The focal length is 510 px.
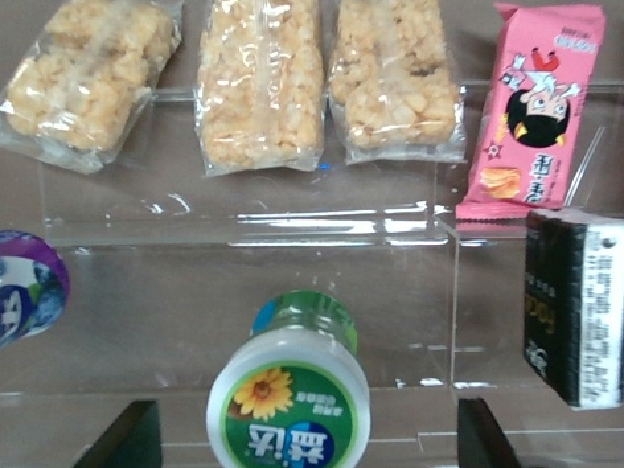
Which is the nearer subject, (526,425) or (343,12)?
(343,12)

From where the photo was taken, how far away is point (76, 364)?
0.349 m

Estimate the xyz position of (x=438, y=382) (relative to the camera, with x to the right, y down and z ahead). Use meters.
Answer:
(0.085, 0.100, 0.337)

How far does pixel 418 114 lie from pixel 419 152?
20 mm

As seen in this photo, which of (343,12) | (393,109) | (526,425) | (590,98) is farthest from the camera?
(526,425)

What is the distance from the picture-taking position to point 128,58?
290 millimetres

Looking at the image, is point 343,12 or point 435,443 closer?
point 343,12

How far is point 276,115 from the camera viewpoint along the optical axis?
0.907ft

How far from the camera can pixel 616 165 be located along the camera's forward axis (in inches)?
12.56

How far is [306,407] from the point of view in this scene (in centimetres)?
16.9

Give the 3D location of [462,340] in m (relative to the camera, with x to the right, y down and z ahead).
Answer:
(0.100, 0.071, 0.333)

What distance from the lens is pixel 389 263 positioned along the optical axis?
12.97 inches

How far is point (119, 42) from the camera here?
291 millimetres

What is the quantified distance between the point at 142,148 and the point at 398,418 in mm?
245

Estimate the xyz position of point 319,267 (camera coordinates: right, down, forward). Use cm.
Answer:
(0.5, 2.2, 33.2)

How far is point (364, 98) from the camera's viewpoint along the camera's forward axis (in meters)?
0.274

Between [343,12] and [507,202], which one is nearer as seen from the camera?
[507,202]

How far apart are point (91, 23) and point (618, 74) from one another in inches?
12.71

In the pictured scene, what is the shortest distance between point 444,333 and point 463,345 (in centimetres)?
1.5

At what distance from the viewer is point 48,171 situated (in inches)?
13.24

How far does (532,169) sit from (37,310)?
0.802ft

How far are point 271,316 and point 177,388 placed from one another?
15.7 centimetres

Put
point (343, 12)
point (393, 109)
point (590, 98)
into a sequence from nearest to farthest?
point (393, 109)
point (343, 12)
point (590, 98)
